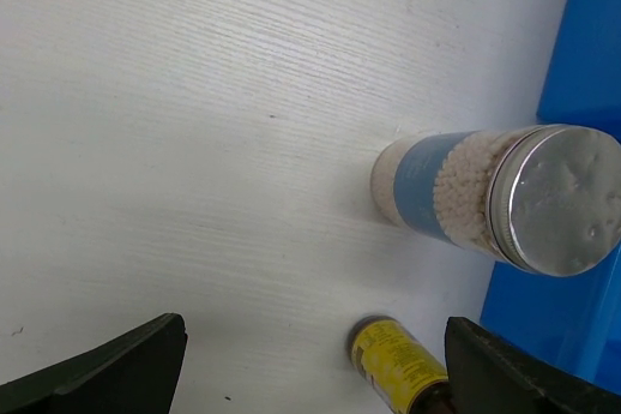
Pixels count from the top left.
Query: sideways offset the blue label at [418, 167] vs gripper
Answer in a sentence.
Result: The left/right gap between the gripper fingers and the blue label at [418, 167] measures 51 mm right.
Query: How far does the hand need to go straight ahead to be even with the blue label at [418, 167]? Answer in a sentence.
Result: Along the tool axis, the blue label at [418, 167] sits beyond the tool tip by 113 mm.
